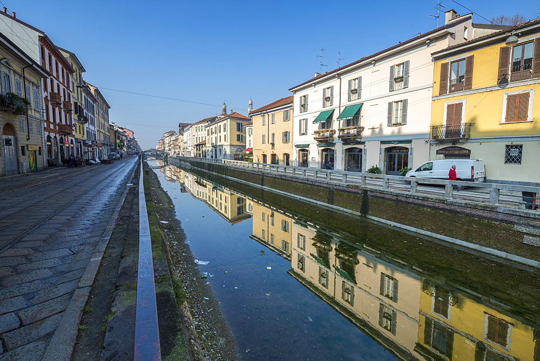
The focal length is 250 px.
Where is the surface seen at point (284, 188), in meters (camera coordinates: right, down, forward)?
(1.16, 0.68, 20.52)

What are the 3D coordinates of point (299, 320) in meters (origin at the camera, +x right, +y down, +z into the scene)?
(0.61, 2.89, 5.23)

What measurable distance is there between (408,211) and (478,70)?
11.8 meters

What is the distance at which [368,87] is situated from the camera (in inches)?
879

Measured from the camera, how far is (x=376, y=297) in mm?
6316

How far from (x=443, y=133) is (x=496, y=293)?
13.9 meters

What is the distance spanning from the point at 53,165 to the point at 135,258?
107 ft

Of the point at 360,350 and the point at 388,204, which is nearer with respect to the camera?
the point at 360,350

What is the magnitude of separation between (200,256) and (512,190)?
1021cm

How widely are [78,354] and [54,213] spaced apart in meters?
8.02

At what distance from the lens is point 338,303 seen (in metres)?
6.04

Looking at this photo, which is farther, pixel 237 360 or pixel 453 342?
pixel 453 342

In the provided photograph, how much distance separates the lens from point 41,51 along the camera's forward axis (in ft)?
89.4

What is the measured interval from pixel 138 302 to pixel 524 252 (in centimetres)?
1022

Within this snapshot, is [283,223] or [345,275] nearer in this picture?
[345,275]

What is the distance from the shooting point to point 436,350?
15.1 feet

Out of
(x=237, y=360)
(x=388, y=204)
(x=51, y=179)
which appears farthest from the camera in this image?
(x=51, y=179)

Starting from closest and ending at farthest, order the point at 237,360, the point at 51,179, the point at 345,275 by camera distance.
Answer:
1. the point at 237,360
2. the point at 345,275
3. the point at 51,179

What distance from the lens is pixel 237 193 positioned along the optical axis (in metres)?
23.2

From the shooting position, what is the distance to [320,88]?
90.1 ft

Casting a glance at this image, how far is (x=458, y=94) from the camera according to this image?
1662cm

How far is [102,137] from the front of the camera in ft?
214

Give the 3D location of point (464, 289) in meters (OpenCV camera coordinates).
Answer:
(4.99, 2.81, 6.50)
